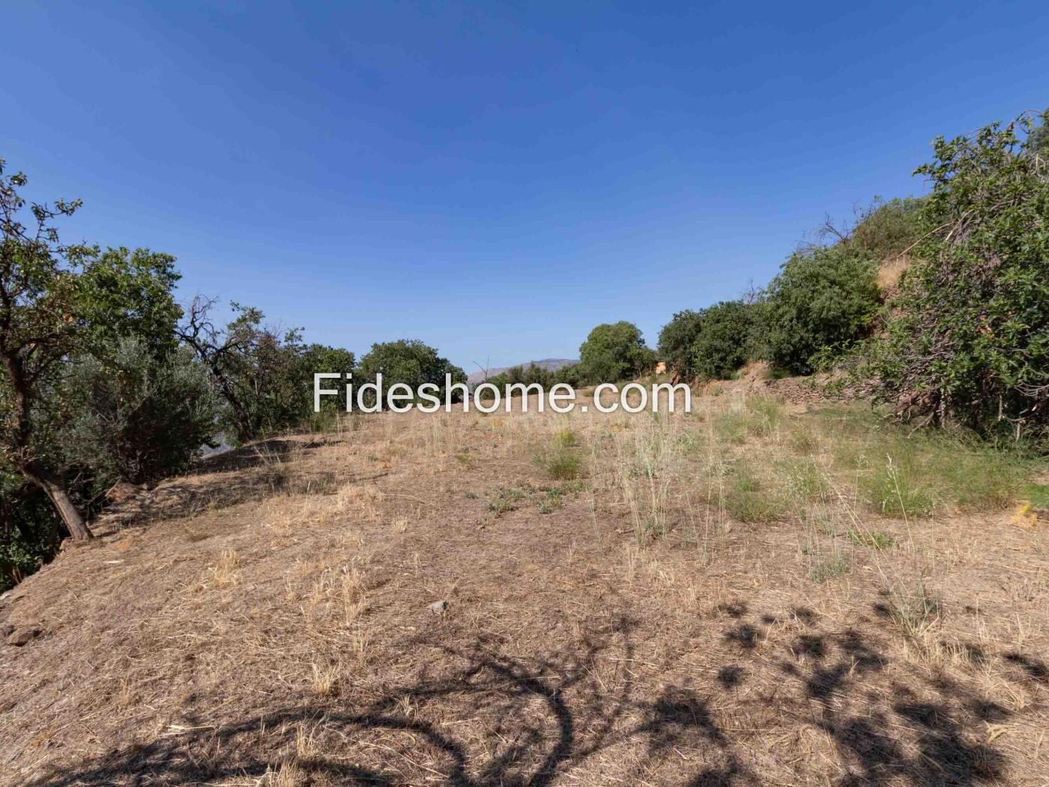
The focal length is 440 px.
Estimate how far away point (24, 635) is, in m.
2.708
